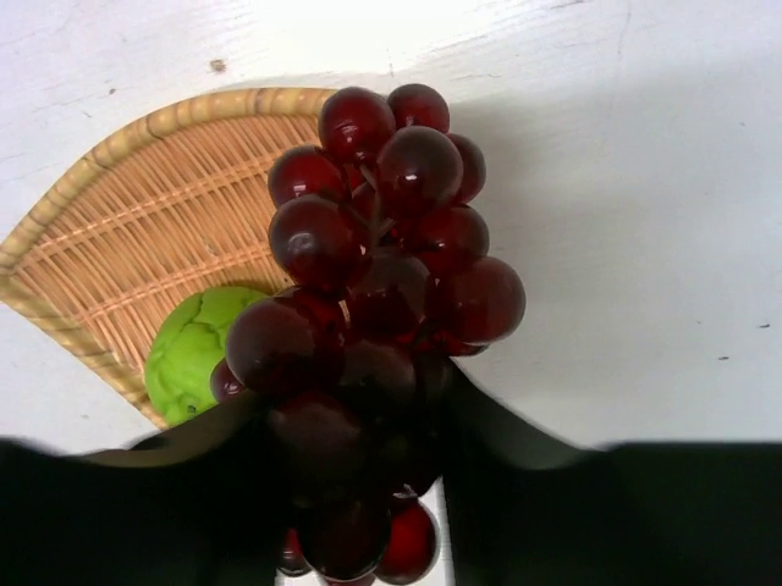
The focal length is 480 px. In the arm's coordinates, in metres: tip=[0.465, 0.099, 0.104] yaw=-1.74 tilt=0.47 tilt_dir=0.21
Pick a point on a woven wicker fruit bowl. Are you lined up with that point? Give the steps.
Woven wicker fruit bowl: pixel (159, 216)
Spot straight below the gripper: (371, 353)
Error right in the image ≈ -0.120 m
Error up in the image ≈ 0.017 m
Image right, in the arm's axes = (cos(yaw), sin(yaw)) = (cos(-1.74), sin(-1.74)) = (-0.168, -0.986)
Image up, in the arm's axes = (-sin(yaw), cos(yaw)) = (0.986, -0.168)
Move = error right × image right + error up × image up = -0.120 × (-0.168, -0.986) + 0.017 × (0.986, -0.168) = (0.037, 0.115) m
New position = tip + move = (0.465, 0.099) + (0.037, 0.115) = (0.502, 0.214) m
Length of the move = √(0.037² + 0.115²) = 0.121 m
Lined up (within 0.02 m)? 0.121 ≥ 0.02, so no
